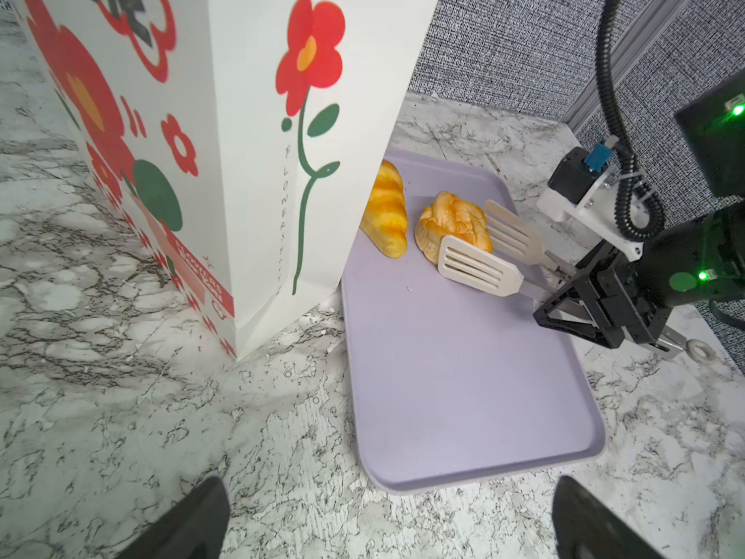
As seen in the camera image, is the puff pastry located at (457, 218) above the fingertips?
yes

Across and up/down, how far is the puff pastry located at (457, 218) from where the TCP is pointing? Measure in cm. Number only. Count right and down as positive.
8.3, -0.3

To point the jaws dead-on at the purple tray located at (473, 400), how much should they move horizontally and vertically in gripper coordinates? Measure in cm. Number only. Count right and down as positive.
8.6, 13.1

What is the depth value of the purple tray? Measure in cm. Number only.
32.0

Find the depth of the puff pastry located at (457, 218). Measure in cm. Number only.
37.0

